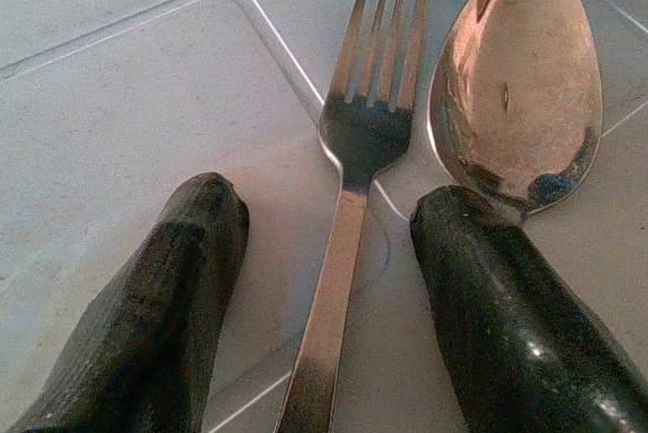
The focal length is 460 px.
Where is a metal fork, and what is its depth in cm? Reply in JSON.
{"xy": [350, 150], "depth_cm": 11.0}
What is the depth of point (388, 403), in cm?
8.3
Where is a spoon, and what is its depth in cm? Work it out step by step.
Pixel: (517, 82)
Endpoints: (431, 87), (601, 87)
Apparent span = 601 − 431 = 170 px
True span ≈ 4.0 cm
Distance from the camera = focal length × true span ÷ apparent span = 460 × 4.0 ÷ 170 = 10.8 cm
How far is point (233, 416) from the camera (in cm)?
8.1
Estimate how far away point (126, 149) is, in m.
0.111
